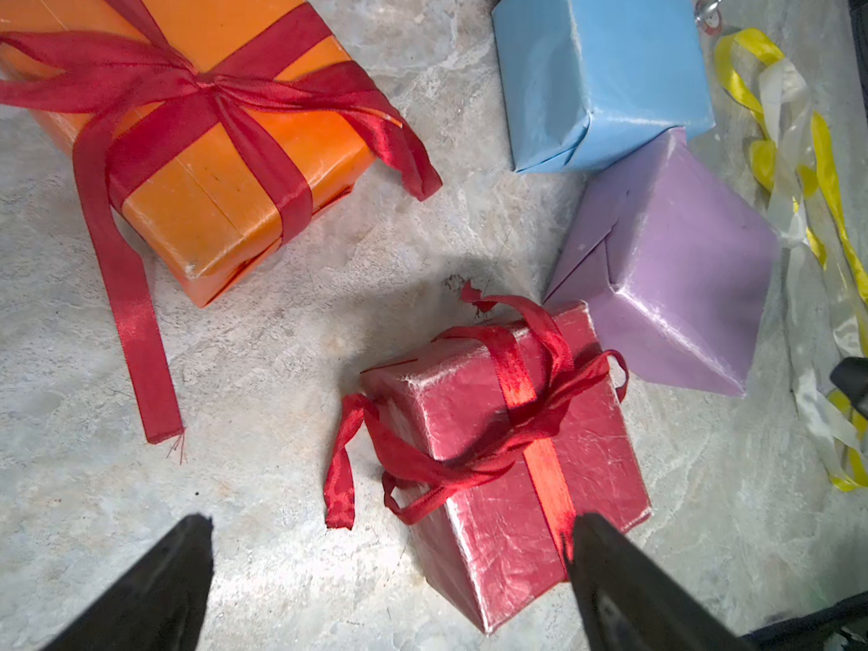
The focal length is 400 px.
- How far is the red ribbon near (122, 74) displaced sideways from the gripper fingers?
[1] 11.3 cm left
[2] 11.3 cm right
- [1] 11.3 cm left
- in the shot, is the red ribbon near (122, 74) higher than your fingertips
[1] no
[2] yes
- [2] yes
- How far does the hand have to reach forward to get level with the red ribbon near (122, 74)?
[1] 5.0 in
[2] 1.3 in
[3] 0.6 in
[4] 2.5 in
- [1] 5.0 in
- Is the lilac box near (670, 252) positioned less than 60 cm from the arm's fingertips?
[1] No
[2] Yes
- [2] Yes
